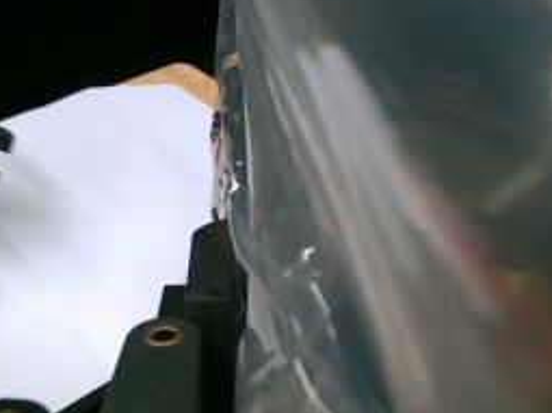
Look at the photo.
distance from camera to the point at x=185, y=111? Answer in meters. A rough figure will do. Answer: 0.67 meters
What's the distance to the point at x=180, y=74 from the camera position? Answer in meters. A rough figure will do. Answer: 0.75 meters
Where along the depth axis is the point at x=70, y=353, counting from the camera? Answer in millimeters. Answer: 379 millimeters
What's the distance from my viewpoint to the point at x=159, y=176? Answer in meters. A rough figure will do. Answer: 0.56 meters
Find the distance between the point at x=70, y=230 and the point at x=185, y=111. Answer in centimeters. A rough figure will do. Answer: 26 centimeters
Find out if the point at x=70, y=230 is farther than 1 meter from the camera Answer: no
